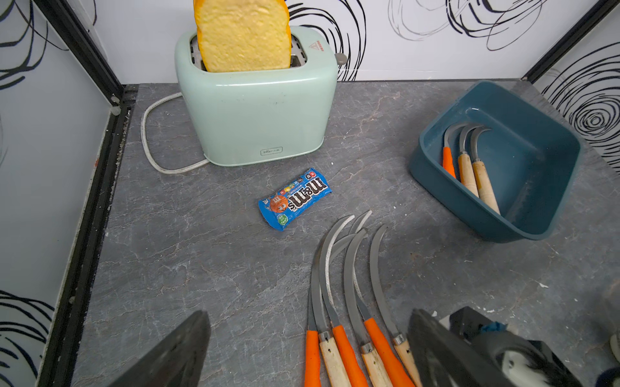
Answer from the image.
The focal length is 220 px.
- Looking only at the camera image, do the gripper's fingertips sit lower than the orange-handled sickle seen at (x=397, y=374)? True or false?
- False.
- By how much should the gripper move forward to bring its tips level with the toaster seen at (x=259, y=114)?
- Looks like 25.8 centimetres.
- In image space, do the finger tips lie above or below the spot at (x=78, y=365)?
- In the image, the finger tips are above the spot at (x=78, y=365).
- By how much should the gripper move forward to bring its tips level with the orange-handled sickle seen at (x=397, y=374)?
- Looks like 8.6 centimetres.
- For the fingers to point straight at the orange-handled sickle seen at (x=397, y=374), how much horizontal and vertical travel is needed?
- Adjust 11.3 centimetres right and 22.4 centimetres down.
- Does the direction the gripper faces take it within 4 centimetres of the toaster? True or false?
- false
